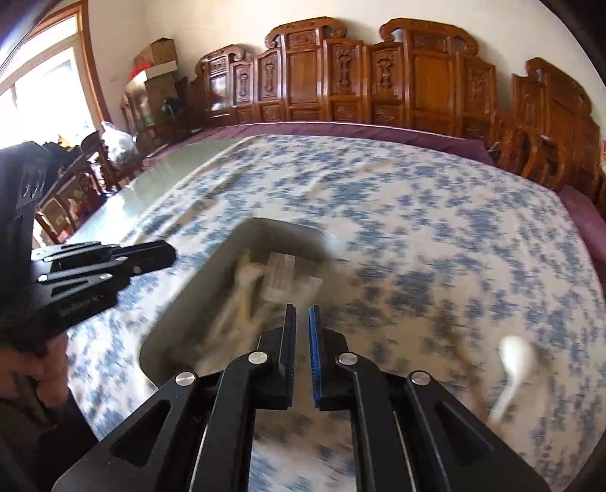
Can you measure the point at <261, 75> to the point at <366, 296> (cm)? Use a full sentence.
The estimated distance from the point at <366, 296> to the point at <261, 75> is 154.4cm.
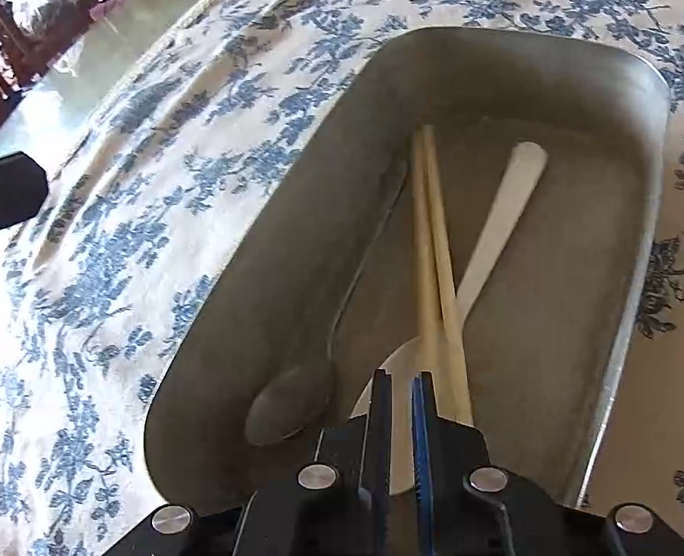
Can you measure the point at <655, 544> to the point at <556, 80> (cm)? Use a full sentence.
The estimated distance from the point at <556, 80> to the point at <655, 544> is 17.9cm.
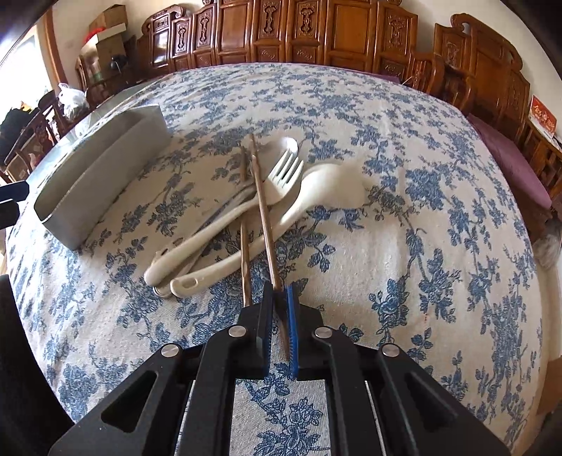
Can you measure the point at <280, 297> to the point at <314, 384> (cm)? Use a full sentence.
The estimated distance from the point at <314, 384> to the point at <280, 297> is 5.7cm.
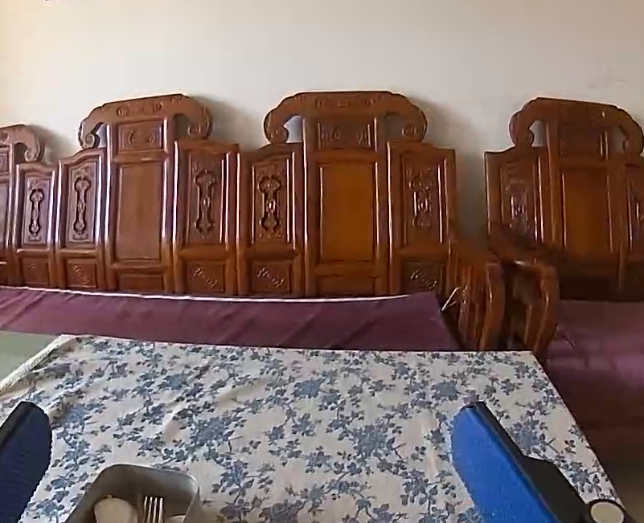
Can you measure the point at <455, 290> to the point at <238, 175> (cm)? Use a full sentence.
The estimated distance from the point at <238, 175> to the point at <455, 290> is 78.2cm.
